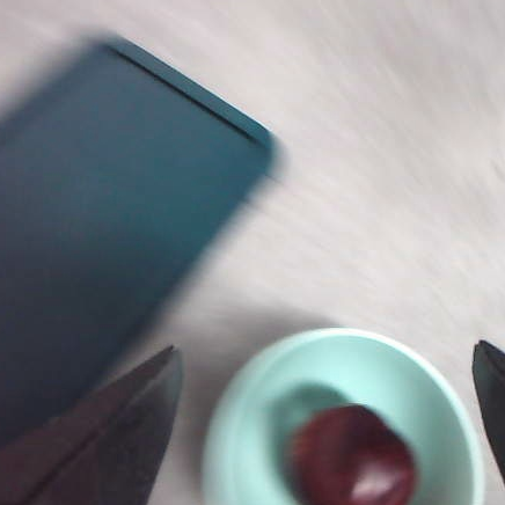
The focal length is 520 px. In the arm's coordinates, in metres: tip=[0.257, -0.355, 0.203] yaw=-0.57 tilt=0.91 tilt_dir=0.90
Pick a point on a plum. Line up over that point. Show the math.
Plum: at (355, 459)
Spot straight below the gripper: (294, 456)
Gap right in the picture ≈ 0.026 m
Gap up in the picture ≈ -0.004 m
Picture right, in the arm's axes = (cos(yaw), sin(yaw)) = (cos(-0.57), sin(-0.57)) = (0.842, -0.540)
Picture up, in the arm's axes = (-sin(yaw), cos(yaw)) = (0.540, 0.842)
Move = gap right × picture right + gap up × picture up = 0.026 × (0.842, -0.540) + (-0.004) × (0.540, 0.842) = (0.020, -0.017) m
Target = tip + move = (0.257, -0.355) + (0.020, -0.017) = (0.277, -0.372) m
Length of the move = √(0.020² + (-0.017)²) = 0.026 m
Lined up to begin with (within 0.02 m)? 0.026 ≥ 0.02, so no
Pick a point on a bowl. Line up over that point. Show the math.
Bowl: at (253, 418)
Spot straight below the gripper: (294, 456)
Gap right in the picture ≈ -0.021 m
Gap up in the picture ≈ 0.022 m
Picture right, in the arm's axes = (cos(yaw), sin(yaw)) = (cos(-0.57), sin(-0.57)) = (0.842, -0.540)
Picture up, in the arm's axes = (-sin(yaw), cos(yaw)) = (0.540, 0.842)
Move = gap right × picture right + gap up × picture up = -0.021 × (0.842, -0.540) + 0.022 × (0.540, 0.842) = (-0.006, 0.030) m
Target = tip + move = (0.257, -0.355) + (-0.006, 0.030) = (0.251, -0.325) m
Length of the move = √((-0.006)² + 0.030²) = 0.031 m
Lined up to begin with (within 0.02 m)? 0.031 ≥ 0.02, so no
